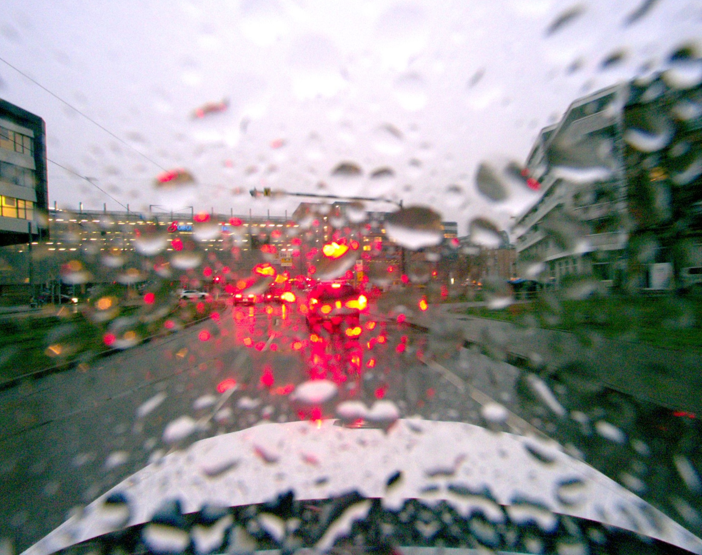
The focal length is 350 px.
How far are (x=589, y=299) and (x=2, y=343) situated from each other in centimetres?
2615

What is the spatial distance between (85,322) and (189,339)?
448 inches

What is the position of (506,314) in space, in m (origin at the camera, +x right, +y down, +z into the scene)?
(6.41, 1.51, 14.08)

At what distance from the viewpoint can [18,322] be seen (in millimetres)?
18035

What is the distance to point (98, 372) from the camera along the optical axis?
643 cm

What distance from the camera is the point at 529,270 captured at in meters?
63.2

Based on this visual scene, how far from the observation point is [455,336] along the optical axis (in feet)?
32.6

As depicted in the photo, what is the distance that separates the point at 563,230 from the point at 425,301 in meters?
22.8

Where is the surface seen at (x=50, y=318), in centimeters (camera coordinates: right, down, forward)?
(-1772, 241, 2067)

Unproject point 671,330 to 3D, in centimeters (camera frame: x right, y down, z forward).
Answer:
(772, 127, 815)

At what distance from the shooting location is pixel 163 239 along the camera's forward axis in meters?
21.3

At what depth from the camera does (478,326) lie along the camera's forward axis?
11.3 meters

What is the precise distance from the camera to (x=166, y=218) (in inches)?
838

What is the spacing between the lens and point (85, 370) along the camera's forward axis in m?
6.87

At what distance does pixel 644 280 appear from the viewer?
97.3ft

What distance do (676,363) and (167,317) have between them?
2006 cm

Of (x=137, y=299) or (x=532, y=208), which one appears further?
(x=137, y=299)

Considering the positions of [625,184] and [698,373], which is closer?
[698,373]

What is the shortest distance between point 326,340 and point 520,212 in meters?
61.8

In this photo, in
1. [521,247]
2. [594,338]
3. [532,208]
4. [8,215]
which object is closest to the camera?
[594,338]

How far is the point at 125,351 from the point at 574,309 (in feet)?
54.6

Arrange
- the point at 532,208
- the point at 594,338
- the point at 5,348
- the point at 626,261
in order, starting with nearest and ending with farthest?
the point at 594,338 → the point at 5,348 → the point at 626,261 → the point at 532,208

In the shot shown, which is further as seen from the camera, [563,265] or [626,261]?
[563,265]
